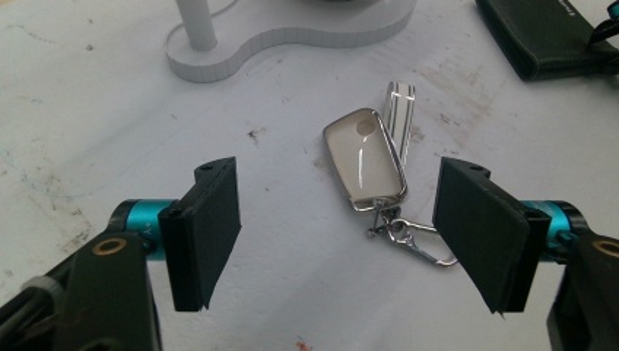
Tell me if pixel [37, 288] is beyond 6 inches from the camera. (Y/N)
Answer: N.
Which of pixel [476, 40] and pixel [203, 87] is at the greater distance from the camera?
Answer: Pixel [476, 40].
please estimate depth for pixel [48, 53]
Answer in inches. No need to be exact. Say it as you would aloud.
Answer: Ten inches.
Please estimate how far pixel [164, 135] lies from pixel [523, 315]. Answer in inches. No need to be exact. Say it as you would aloud.
Answer: Ten inches.
how far away is pixel [164, 135] from the camera in this shot
Answer in inches. No need to be exact. Say it as you would aloud.
Answer: Eight inches.
So how far is pixel [48, 53] from pixel [54, 100] (inches)? No need to be exact. Say it as you would aloud.
Answer: Two inches.
Tell me which of pixel [54, 100] and pixel [523, 315] is more distant from the lens.
Answer: Pixel [54, 100].
Using depth, how far is pixel [203, 87] from pixel [37, 288] (inches)? No need to be exact. Say it as you would aloud.
Answer: Eight inches.
